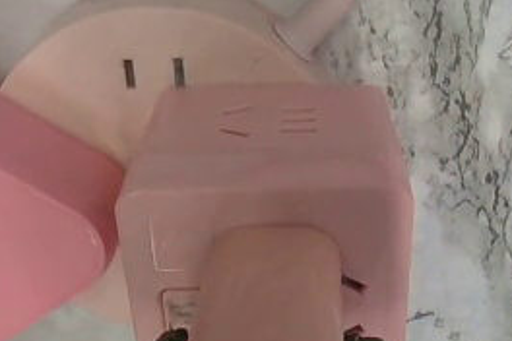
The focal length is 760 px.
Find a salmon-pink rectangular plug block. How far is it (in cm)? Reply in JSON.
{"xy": [266, 192], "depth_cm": 14.8}
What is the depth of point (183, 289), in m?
0.16
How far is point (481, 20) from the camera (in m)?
0.22
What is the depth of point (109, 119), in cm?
19.9
